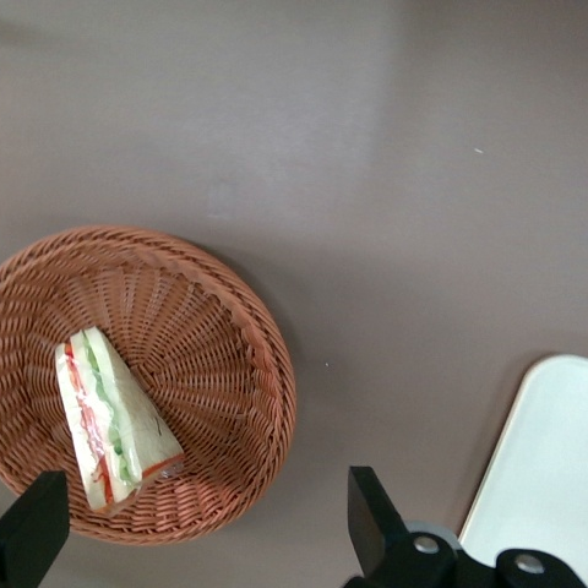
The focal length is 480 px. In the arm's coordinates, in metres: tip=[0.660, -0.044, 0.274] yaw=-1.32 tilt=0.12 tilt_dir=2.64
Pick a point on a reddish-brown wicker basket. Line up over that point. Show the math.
Reddish-brown wicker basket: pixel (212, 319)
Where the gripper would land: (245, 297)
Error right in the picture: about -0.033 m
Error up in the picture: about -0.031 m
Picture right, in the arm's axes = (cos(yaw), sin(yaw)) = (cos(-1.32), sin(-1.32)) = (0.248, -0.969)
Picture up, in the arm's axes = (-sin(yaw), cos(yaw)) = (0.969, 0.248)
Move = error right * picture right + error up * picture up = -0.033 * (0.248, -0.969) + (-0.031) * (0.969, 0.248) = (-0.038, 0.024) m
Target = tip + move = (0.660, -0.044) + (-0.038, 0.024) = (0.622, -0.020) m
Distance to move = sqrt((-0.038)^2 + 0.024^2) = 0.045 m
Already lined up (within 0.02 m)? 0.045 >= 0.02, so no
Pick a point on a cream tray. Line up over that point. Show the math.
Cream tray: pixel (566, 466)
Where the gripper would land: (245, 297)
Error right in the picture: about 0.297 m
Error up in the picture: about -0.174 m
Picture right, in the arm's axes = (cos(yaw), sin(yaw)) = (cos(-1.32), sin(-1.32)) = (0.248, -0.969)
Picture up, in the arm's axes = (-sin(yaw), cos(yaw)) = (0.969, 0.248)
Move = error right * picture right + error up * picture up = 0.297 * (0.248, -0.969) + (-0.174) * (0.969, 0.248) = (-0.095, -0.331) m
Target = tip + move = (0.660, -0.044) + (-0.095, -0.331) = (0.565, -0.375) m
Distance to move = sqrt((-0.095)^2 + (-0.331)^2) = 0.344 m
Already lined up (within 0.02 m)? 0.344 >= 0.02, so no
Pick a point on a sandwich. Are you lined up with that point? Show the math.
Sandwich: pixel (108, 415)
Where the gripper would land: (245, 297)
Error right in the picture: about -0.107 m
Error up in the picture: about -0.088 m
Picture right, in the arm's axes = (cos(yaw), sin(yaw)) = (cos(-1.32), sin(-1.32)) = (0.248, -0.969)
Picture up, in the arm's axes = (-sin(yaw), cos(yaw)) = (0.969, 0.248)
Move = error right * picture right + error up * picture up = -0.107 * (0.248, -0.969) + (-0.088) * (0.969, 0.248) = (-0.112, 0.082) m
Target = tip + move = (0.660, -0.044) + (-0.112, 0.082) = (0.548, 0.038) m
Distance to move = sqrt((-0.112)^2 + 0.082^2) = 0.139 m
Lined up (within 0.02 m)? 0.139 >= 0.02, so no
